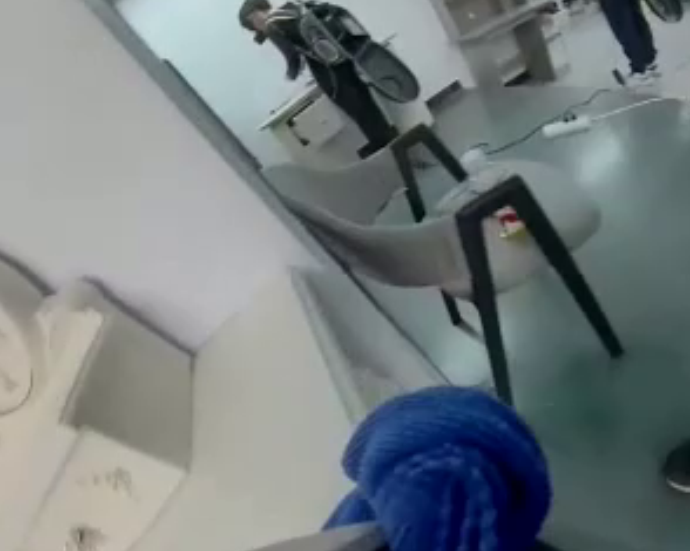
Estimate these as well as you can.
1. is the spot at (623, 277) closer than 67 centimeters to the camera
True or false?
false
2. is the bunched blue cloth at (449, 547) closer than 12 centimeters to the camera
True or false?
true
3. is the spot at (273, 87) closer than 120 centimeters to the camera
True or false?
false
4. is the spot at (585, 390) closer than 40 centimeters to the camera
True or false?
false
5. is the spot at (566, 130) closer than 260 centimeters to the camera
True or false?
true
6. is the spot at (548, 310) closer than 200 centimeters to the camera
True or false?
true
